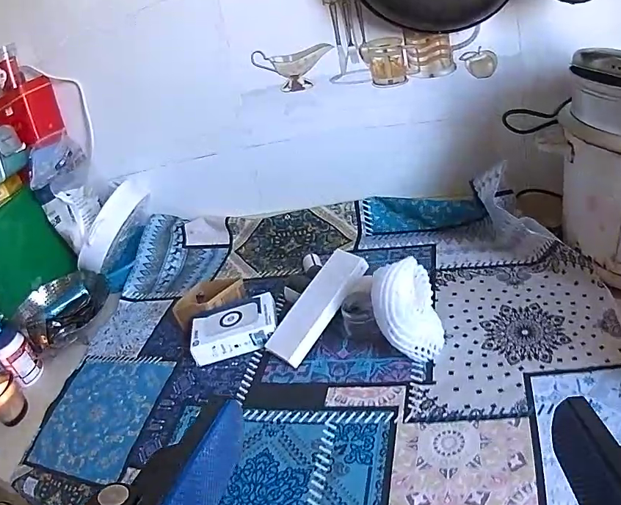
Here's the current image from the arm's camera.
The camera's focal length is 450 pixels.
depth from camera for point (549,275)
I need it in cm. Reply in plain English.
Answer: About 53.8 cm.
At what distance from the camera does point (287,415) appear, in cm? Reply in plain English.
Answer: I'd estimate 46.2 cm.
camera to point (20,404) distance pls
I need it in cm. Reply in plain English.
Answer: 56.8 cm or so.
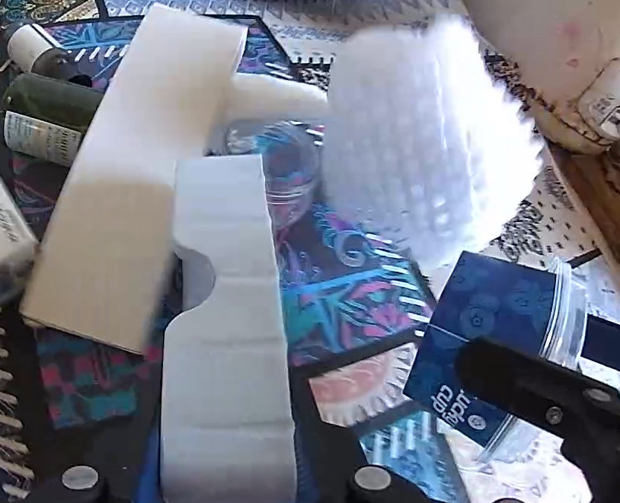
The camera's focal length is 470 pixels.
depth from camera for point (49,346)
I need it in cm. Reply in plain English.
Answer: About 16.4 cm.
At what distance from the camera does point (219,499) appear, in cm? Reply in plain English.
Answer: I'd estimate 8.8 cm.
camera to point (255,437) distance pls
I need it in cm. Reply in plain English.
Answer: 9.4 cm or so.
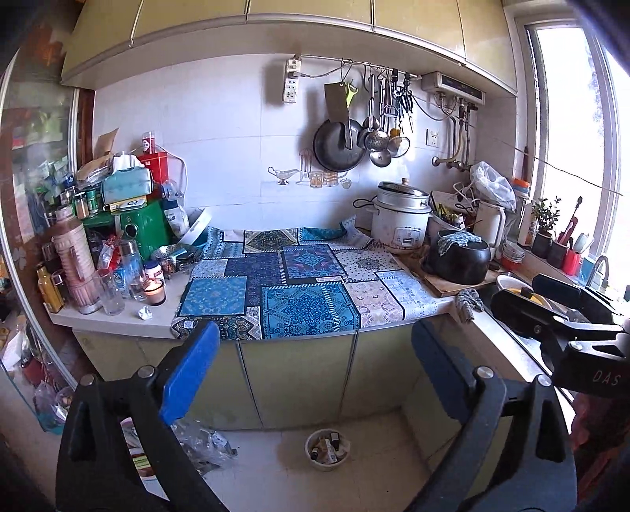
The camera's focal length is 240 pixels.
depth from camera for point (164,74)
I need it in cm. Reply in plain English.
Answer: About 67.2 cm.
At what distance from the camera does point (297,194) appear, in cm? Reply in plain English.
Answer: I'd estimate 103.4 cm.
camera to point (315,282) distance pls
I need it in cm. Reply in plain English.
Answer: 77.1 cm or so.
